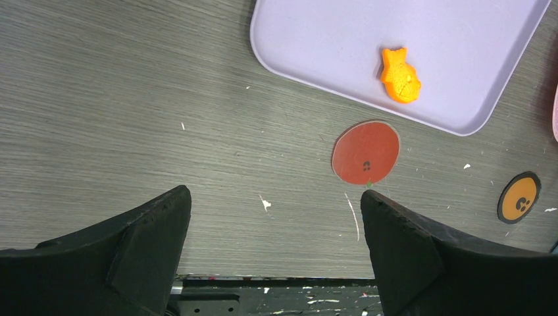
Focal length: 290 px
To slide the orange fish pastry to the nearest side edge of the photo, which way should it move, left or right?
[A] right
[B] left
[A]
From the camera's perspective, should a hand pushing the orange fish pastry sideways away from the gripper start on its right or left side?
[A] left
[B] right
[A]
